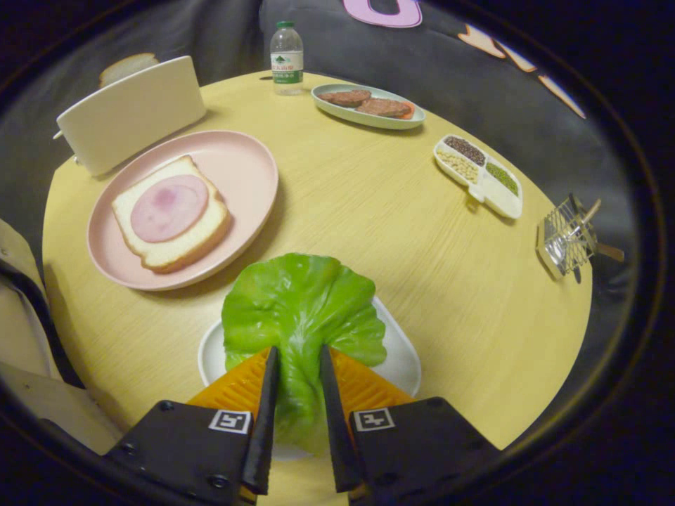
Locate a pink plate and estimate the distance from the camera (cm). column 249, row 168, 21.9 centimetres
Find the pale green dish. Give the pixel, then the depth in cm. column 367, row 115, 27.8 centimetres
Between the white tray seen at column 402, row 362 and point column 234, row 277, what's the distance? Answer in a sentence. It comes to 15.5 centimetres.
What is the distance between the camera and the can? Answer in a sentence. I can't see the can here.
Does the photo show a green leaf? Yes
